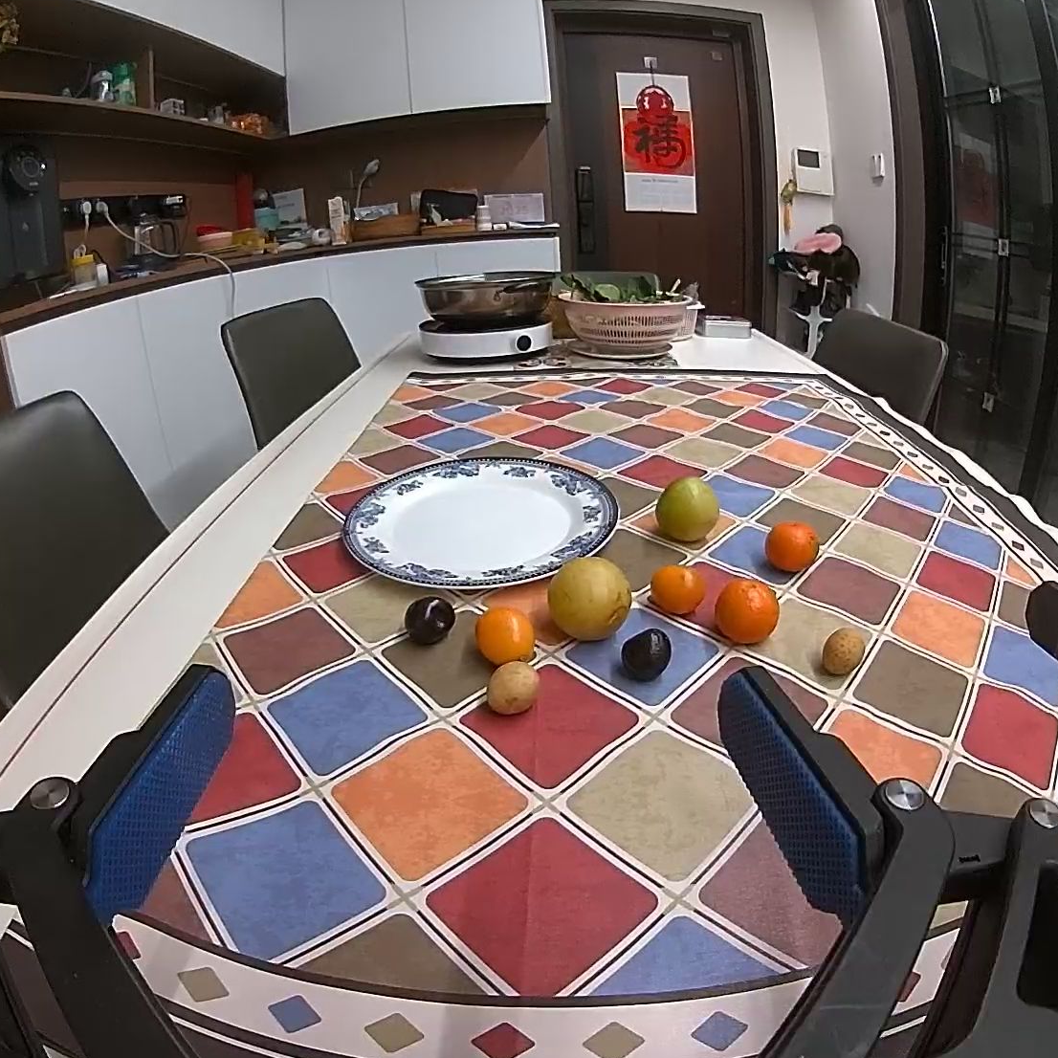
Q1. If someone looked at this image through the back of the sheet, on which side of the green apple would they see the hotpot cooker, right or left?
A1. right

Q2. If a cloth is pulled across the picture starting from the left edge, which gets covered first: the hotpot cooker or the green apple?
A2. the hotpot cooker

Q3. After applying np.flipud to the image, which would appear lower, the yellow pear or the hotpot cooker?
A3. the hotpot cooker

Q4. Taking the top-left corner as the origin, which would have the minimum y pixel coordinate, the yellow pear or the hotpot cooker?
A4. the hotpot cooker

